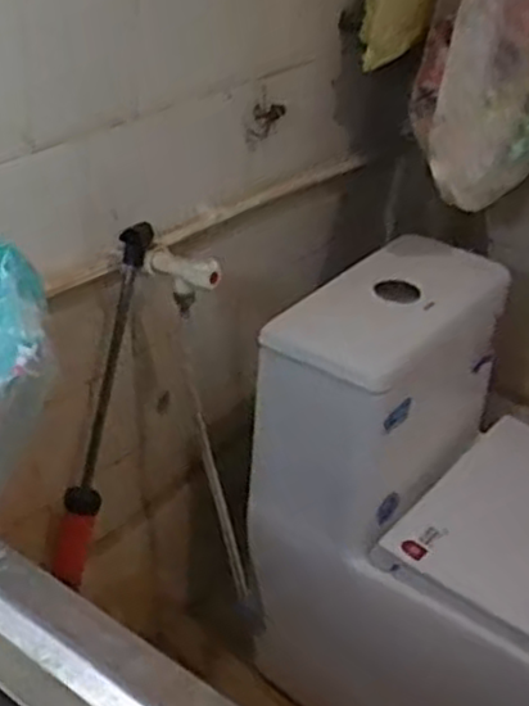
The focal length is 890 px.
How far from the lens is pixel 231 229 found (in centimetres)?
142.7

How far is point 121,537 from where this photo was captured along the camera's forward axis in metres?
1.24

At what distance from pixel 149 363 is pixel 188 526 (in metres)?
0.32

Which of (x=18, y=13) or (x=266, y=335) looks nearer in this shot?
(x=18, y=13)

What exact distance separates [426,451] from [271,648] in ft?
1.30

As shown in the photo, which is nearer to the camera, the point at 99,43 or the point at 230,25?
the point at 99,43

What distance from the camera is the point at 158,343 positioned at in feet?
3.90

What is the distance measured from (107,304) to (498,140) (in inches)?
20.67

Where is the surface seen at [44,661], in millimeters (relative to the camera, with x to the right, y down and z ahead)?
(-126, 177, 490)

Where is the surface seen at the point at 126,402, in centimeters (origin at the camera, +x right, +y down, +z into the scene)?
(-18.6, 6.7, 118.0)

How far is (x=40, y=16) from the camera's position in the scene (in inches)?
32.55

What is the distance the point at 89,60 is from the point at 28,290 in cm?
38.8

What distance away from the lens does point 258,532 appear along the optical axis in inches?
47.13

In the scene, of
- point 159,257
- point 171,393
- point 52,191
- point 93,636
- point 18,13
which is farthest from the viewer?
point 171,393

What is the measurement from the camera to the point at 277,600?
4.087ft

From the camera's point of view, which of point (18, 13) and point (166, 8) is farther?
point (166, 8)

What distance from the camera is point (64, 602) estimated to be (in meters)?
0.52

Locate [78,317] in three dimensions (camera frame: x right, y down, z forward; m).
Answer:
(-0.222, -0.042, 1.045)

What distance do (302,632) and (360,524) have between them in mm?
248

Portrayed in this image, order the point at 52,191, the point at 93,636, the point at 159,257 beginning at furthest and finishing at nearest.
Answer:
the point at 159,257 → the point at 52,191 → the point at 93,636

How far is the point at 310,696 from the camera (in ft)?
4.37

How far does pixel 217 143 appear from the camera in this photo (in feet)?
3.71

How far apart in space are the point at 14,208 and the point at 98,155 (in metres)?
0.13
